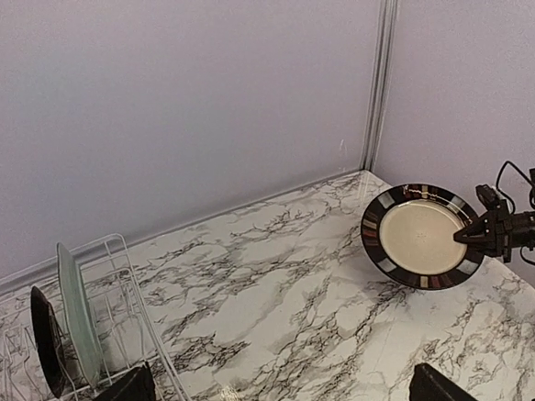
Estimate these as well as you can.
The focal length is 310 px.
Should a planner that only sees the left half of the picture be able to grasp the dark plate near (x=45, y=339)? yes
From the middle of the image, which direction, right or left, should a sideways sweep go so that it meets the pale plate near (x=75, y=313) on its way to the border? left
